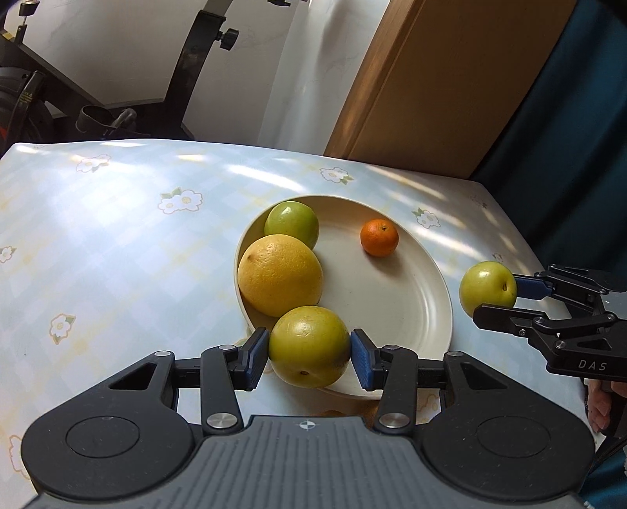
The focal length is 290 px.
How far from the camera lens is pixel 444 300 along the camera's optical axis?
0.256 meters

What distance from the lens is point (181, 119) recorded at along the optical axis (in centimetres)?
59.2

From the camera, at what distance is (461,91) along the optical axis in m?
0.367

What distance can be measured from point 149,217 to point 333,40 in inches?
19.71

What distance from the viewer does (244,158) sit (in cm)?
33.9

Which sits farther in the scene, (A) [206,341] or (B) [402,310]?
(B) [402,310]

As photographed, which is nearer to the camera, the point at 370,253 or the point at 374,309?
the point at 374,309

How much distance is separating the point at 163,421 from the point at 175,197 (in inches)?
10.07

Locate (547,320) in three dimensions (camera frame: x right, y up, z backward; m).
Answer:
(0.153, -0.035, -0.139)

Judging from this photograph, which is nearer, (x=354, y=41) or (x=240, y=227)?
(x=240, y=227)

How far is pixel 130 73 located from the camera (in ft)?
2.080

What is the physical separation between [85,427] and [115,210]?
0.247m

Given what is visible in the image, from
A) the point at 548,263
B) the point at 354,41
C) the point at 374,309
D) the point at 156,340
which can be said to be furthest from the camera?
the point at 548,263

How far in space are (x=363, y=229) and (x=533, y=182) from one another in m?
0.485

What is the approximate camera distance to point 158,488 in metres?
0.037

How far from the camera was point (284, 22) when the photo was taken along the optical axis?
0.660 m

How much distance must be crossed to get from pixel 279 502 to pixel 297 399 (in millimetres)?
161

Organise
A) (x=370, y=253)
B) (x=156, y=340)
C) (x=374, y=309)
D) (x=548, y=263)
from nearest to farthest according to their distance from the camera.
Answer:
(x=156, y=340) < (x=374, y=309) < (x=370, y=253) < (x=548, y=263)

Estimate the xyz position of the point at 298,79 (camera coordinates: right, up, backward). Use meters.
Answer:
(-0.028, 0.474, -0.638)

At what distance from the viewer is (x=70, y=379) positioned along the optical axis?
5.48 inches

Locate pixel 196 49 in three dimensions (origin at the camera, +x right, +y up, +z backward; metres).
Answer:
(-0.239, 0.460, -0.462)

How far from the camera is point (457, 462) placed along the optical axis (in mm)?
43

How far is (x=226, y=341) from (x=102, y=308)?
0.101m
